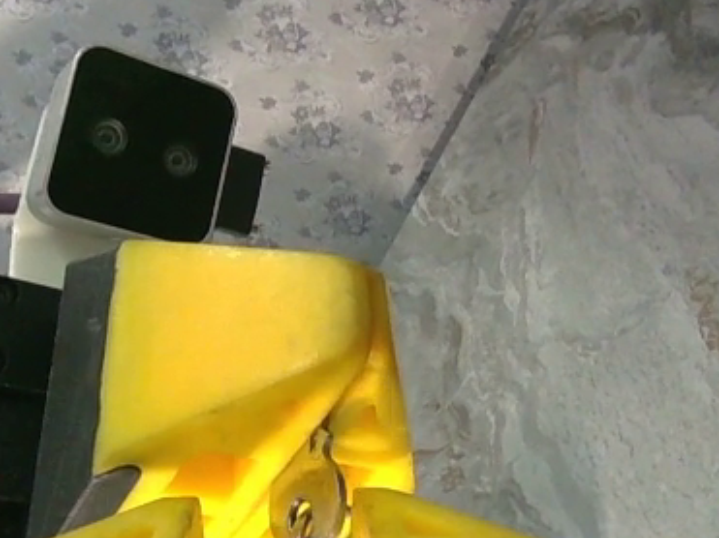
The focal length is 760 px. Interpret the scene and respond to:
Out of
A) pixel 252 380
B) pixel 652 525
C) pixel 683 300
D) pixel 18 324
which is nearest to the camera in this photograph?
pixel 252 380

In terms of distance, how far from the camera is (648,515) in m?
0.33

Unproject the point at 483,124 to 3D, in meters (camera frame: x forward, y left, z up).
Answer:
(0.588, -0.093, 0.111)

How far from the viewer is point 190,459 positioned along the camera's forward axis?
0.310ft

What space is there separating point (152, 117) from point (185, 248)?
0.08 metres

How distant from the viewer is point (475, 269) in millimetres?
519

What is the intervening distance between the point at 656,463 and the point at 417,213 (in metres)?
0.32

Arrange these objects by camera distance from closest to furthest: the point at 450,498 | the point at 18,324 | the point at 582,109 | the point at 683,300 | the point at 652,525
1. the point at 18,324
2. the point at 652,525
3. the point at 683,300
4. the point at 450,498
5. the point at 582,109

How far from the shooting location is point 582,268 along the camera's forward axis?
42.7cm

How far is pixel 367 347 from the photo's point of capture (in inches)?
3.76

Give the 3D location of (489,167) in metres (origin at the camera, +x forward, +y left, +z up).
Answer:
(0.557, -0.092, 0.074)

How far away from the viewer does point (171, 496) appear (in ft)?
0.32

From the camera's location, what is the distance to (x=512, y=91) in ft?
1.87

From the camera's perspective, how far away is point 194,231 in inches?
6.75

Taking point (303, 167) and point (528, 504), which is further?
point (303, 167)

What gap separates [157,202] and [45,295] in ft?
0.11

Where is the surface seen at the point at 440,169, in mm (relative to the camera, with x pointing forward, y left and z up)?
(617, -64, 81)

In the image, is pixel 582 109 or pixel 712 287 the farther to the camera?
pixel 582 109

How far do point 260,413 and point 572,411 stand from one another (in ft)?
1.06

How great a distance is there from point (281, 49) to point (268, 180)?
10.9 centimetres

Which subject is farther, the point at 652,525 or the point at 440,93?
the point at 440,93

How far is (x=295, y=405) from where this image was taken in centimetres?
9.4

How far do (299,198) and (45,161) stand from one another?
1.607 ft
